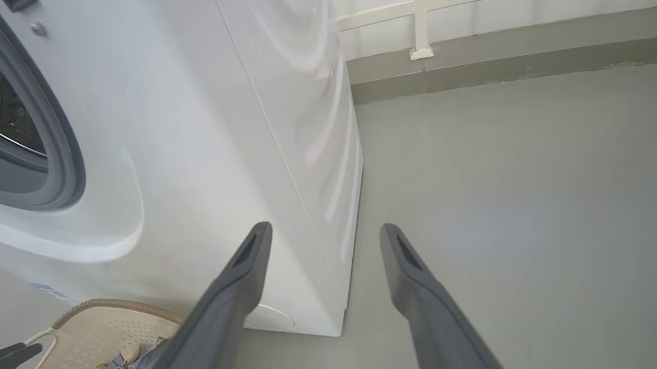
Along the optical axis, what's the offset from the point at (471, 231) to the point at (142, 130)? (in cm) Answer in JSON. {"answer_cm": -30.4}
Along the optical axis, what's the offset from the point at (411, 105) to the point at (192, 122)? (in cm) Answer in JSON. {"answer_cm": -65.4}
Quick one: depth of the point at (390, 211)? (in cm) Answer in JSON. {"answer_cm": 54.5}
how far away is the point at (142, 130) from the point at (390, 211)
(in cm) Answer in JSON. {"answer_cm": 45.9}
